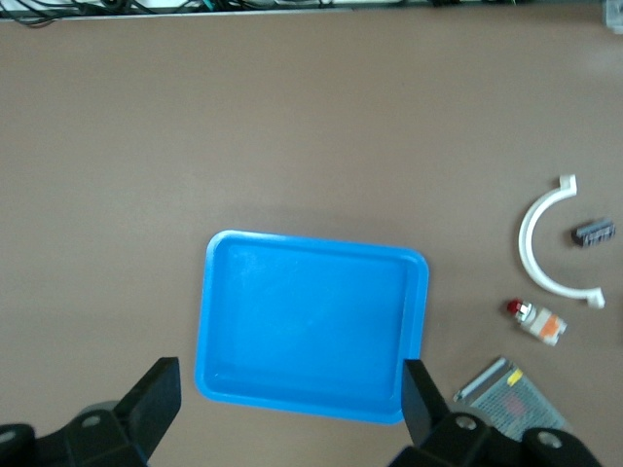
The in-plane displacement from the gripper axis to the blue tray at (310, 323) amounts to 0.2 centimeters to the right and 10.9 centimeters down.
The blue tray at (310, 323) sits 43.2 centimeters from the gripper's fingertips.
